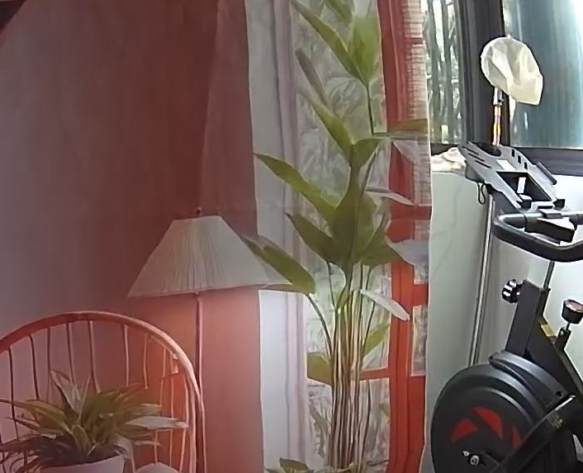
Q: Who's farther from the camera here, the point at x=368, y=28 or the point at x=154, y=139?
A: point at x=368, y=28
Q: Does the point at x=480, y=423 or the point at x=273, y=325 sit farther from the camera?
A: point at x=480, y=423
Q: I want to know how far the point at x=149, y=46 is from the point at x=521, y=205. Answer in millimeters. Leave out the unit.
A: 813
